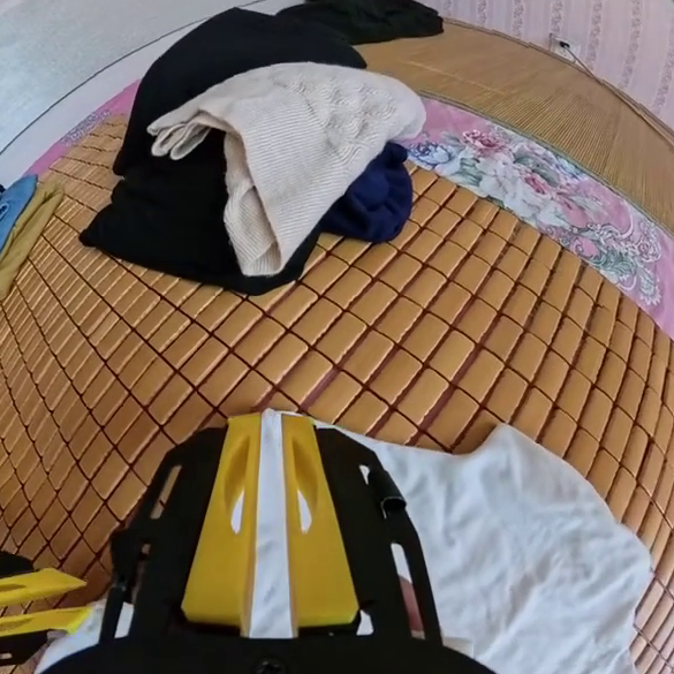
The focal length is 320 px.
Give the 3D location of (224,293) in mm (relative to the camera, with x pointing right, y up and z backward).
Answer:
(-87, 37, -247)

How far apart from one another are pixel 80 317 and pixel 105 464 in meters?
0.157

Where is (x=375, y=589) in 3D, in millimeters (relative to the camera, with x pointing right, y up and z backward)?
(10, -51, -53)

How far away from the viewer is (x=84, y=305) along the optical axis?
259 millimetres

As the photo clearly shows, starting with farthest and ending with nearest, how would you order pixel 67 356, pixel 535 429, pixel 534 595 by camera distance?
1. pixel 67 356
2. pixel 535 429
3. pixel 534 595

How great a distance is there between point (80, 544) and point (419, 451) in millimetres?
255

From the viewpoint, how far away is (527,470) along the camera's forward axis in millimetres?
163

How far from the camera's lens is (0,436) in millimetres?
199

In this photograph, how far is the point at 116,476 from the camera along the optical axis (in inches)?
7.07

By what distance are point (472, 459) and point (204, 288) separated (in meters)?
0.229

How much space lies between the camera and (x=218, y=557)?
0.179 feet

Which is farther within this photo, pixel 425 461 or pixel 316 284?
pixel 316 284

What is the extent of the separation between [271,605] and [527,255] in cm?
32.5

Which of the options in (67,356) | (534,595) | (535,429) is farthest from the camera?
(67,356)

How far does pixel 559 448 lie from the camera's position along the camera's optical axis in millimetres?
182

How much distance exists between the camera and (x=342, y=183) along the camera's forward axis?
8.76 inches

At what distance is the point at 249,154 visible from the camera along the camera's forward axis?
195 millimetres

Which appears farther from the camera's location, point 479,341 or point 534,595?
point 479,341

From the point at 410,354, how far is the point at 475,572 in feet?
0.466

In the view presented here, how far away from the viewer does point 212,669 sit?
0.029 m

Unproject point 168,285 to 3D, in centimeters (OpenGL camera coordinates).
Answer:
(-14.1, 5.1, -25.6)

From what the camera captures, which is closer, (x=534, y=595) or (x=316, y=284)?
(x=534, y=595)

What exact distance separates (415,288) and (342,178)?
0.093 meters
